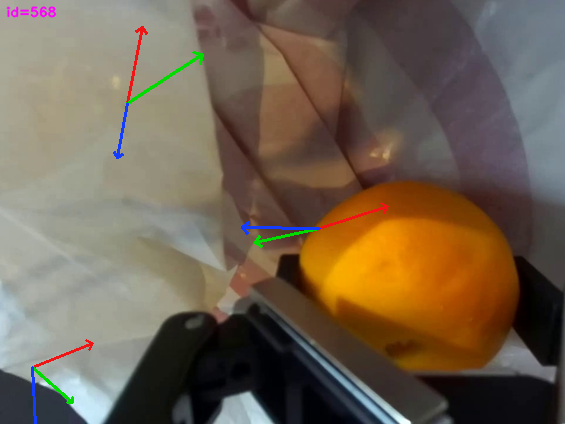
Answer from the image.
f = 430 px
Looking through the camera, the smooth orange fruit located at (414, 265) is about 117 mm away.
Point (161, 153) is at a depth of 132 mm.
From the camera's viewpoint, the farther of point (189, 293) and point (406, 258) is point (189, 293).
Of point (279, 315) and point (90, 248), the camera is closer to point (279, 315).
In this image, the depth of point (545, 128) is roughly 125 mm.
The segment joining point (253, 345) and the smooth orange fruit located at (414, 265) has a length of 48 mm.
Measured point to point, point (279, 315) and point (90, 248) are 73 mm apart.
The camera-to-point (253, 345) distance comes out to 111 mm.
